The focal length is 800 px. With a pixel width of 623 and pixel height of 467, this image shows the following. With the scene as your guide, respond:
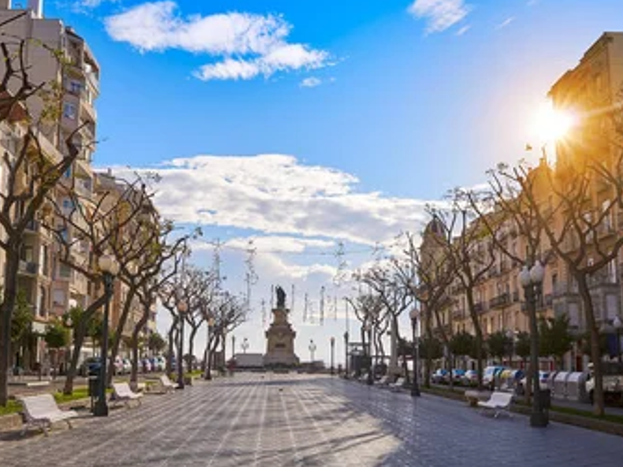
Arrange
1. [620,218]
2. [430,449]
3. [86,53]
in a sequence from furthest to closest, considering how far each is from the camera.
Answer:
[86,53] → [620,218] → [430,449]

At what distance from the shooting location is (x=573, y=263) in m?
22.8

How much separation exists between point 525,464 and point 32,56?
59.2 m

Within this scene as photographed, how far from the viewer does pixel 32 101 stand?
61.3 metres

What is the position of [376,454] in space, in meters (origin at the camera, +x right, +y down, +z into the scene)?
(1.07, 3.68, 13.35)

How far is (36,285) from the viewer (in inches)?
2178

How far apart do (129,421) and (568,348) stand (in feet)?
110

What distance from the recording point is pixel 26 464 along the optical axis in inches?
445

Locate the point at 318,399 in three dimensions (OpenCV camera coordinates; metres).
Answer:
(0.28, 6.73, 32.56)

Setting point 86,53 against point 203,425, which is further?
point 86,53

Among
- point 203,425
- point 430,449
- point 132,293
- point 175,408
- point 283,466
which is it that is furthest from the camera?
point 132,293

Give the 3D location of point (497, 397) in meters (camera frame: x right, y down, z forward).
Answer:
(5.42, 4.79, 23.72)

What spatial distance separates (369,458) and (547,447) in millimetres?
4417

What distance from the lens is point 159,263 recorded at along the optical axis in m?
34.5

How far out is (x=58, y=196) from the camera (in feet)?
188

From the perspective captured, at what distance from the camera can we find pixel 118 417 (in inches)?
830

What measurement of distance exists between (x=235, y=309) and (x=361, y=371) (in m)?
16.2

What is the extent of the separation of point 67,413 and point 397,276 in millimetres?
42691

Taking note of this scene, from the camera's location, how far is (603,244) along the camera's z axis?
166ft

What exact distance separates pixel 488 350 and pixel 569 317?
8.13m

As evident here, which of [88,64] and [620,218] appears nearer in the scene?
[620,218]

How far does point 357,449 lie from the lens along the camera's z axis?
14.1 metres

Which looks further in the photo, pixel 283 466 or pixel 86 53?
pixel 86 53
